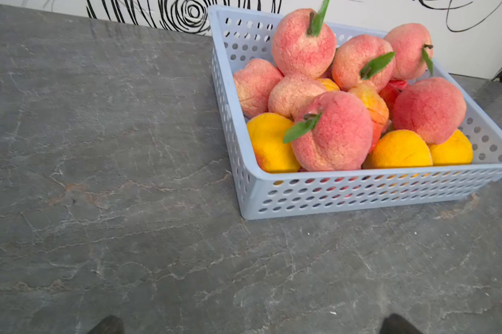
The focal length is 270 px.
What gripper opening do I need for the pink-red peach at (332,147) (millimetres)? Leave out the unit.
51
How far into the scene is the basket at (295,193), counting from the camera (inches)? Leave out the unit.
9.6
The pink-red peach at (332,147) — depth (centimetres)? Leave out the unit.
21.5
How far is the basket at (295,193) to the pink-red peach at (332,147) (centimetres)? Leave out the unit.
5.3
